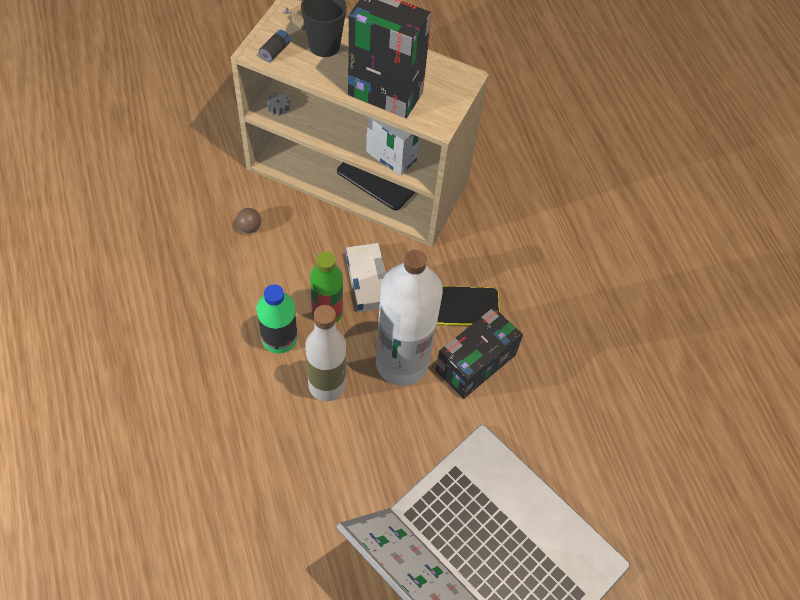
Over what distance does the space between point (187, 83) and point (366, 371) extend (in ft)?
2.327

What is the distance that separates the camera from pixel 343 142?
1.533m

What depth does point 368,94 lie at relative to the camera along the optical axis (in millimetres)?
1383

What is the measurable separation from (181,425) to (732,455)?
0.870 m

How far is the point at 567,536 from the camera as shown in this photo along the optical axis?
4.432 feet

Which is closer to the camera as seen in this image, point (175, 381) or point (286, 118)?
point (175, 381)

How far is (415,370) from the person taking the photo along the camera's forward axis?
1432 mm

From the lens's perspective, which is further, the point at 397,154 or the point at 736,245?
the point at 736,245

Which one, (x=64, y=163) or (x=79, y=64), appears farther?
(x=79, y=64)

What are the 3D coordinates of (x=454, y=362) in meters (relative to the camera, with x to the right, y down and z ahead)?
(0.085, 0.097, 1.415)

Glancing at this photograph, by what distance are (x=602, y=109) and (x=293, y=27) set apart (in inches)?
26.03

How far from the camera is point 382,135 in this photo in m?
1.457

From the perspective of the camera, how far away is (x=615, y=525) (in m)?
1.376

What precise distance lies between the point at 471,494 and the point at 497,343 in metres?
0.238

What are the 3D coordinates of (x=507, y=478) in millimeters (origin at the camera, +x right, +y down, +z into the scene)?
(164, 273, 1391)

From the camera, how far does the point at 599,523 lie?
1.376 meters

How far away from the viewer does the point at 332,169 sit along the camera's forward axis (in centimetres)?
167.3
